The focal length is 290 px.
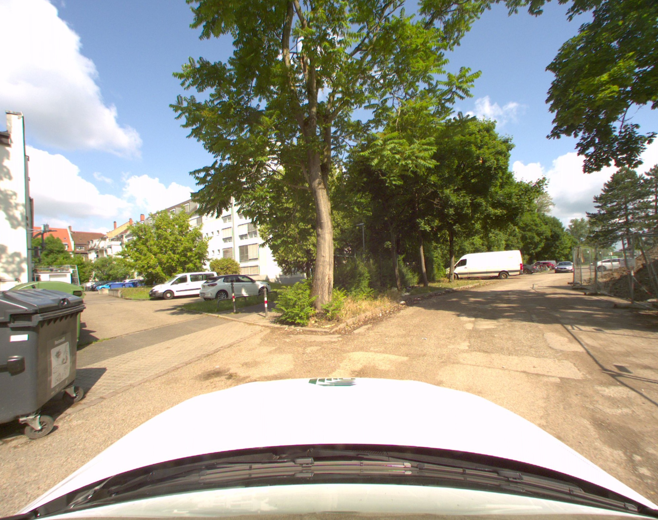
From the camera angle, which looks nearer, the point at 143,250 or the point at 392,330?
the point at 392,330

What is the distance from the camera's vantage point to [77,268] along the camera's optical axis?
64.7m

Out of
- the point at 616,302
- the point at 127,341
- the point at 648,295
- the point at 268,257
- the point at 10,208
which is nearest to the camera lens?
the point at 127,341

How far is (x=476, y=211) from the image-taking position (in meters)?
17.3

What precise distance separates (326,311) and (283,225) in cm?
329

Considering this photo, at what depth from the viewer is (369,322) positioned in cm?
785

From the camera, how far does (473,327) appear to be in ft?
22.0

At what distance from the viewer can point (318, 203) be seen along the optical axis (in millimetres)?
8074

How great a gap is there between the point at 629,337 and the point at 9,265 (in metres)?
20.8

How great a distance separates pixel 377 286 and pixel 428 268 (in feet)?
44.5

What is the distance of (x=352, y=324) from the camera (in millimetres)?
7569

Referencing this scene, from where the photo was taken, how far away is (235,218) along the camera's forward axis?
43818 millimetres

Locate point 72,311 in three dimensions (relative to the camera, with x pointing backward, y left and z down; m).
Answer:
(-3.10, 2.79, 0.55)

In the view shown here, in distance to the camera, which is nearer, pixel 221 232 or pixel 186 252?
pixel 186 252

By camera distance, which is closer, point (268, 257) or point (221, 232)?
point (268, 257)

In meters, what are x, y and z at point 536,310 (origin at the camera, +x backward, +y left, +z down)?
(-8.56, -6.17, 1.49)

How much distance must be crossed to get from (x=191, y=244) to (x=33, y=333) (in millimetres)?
28056

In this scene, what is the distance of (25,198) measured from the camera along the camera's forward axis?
42.4ft

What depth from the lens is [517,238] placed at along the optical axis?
47.3 meters

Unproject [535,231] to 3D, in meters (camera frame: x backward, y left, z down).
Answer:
(-47.37, -33.72, -4.58)

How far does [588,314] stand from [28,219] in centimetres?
2134

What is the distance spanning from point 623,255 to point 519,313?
3447mm

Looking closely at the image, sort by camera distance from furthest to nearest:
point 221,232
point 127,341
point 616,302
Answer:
point 221,232, point 616,302, point 127,341
